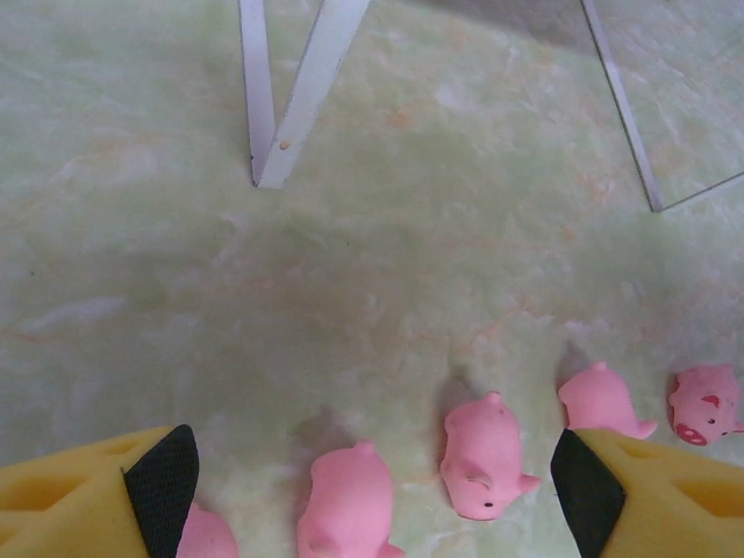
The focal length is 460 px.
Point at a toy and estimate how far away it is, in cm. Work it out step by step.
Position in the image: (484, 477)
Opposite edges: (442, 475), (520, 444)
Apparent size = √((520 − 442)² + (475 − 444)²) = 84 px
Real size ≈ 3.4 cm
Depth = focal length × real size ÷ apparent size = 460 × 3.4 ÷ 84 = 18.6 cm
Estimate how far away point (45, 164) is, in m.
0.164
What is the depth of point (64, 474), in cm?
7.1
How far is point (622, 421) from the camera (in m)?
0.210
